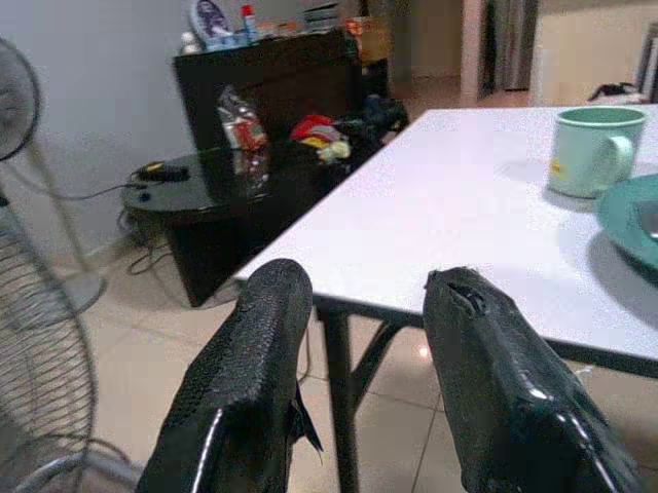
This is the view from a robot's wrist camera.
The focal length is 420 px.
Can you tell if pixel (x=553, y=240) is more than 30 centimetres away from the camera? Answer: yes
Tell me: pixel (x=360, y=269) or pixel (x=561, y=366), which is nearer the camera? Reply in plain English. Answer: That's pixel (x=561, y=366).
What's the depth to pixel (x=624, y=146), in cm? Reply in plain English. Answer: 37.8 centimetres.
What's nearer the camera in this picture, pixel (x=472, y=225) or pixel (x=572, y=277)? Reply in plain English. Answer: Pixel (x=572, y=277) sits closer.
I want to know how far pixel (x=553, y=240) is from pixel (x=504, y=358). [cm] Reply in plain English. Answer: Looks like 36.2 centimetres.
